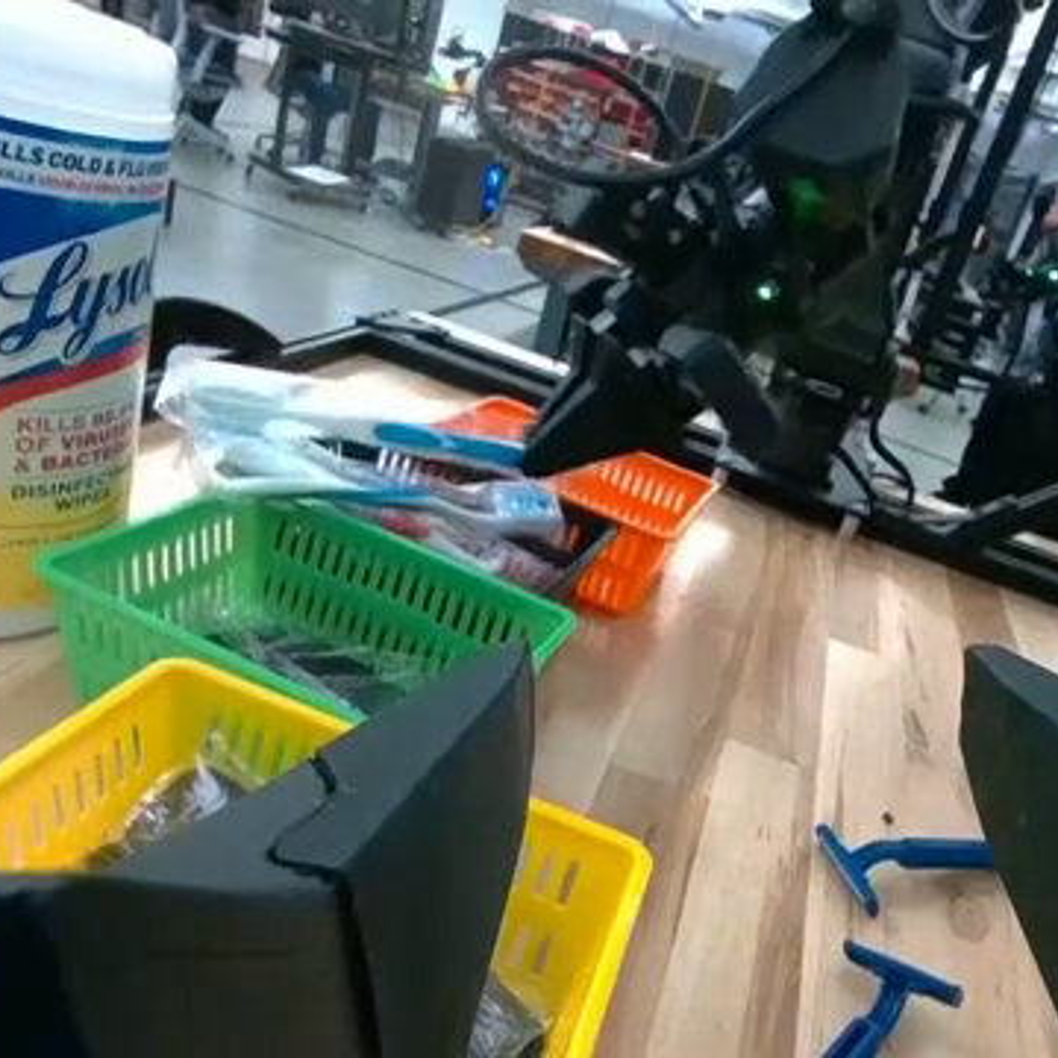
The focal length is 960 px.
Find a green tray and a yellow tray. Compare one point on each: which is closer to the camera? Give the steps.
Green tray: pixel (283, 559), depth ≈ 40.6 cm
Yellow tray: pixel (39, 809), depth ≈ 23.6 cm
Depths: 23.6 < 40.6
Answer: yellow tray
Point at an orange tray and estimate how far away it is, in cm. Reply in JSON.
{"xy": [636, 489], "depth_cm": 60.4}
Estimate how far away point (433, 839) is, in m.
0.071
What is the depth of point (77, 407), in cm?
32.7
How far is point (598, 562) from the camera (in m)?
0.503
